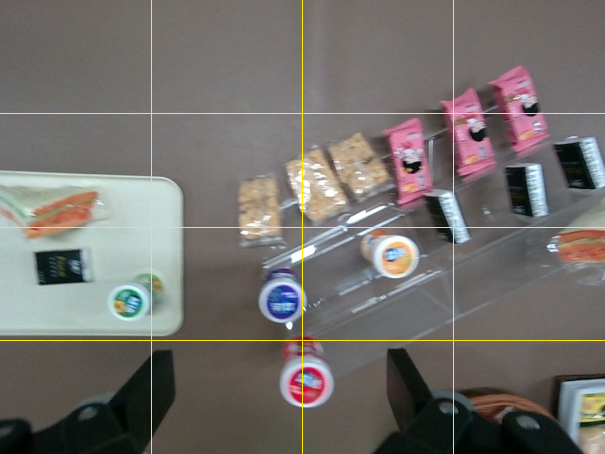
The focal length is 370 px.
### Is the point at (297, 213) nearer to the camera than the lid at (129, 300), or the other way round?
The lid at (129, 300)

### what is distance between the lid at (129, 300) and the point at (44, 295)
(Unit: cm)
18.9cm

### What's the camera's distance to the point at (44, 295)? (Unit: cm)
59.5cm

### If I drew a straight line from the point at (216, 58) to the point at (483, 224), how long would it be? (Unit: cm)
53.4cm

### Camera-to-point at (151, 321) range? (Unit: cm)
61.3cm

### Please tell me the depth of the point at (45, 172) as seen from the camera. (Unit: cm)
57.7cm

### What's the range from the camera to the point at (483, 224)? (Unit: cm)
64.4cm

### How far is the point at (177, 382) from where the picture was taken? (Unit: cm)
63.2cm

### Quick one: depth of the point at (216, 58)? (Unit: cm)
58.0cm

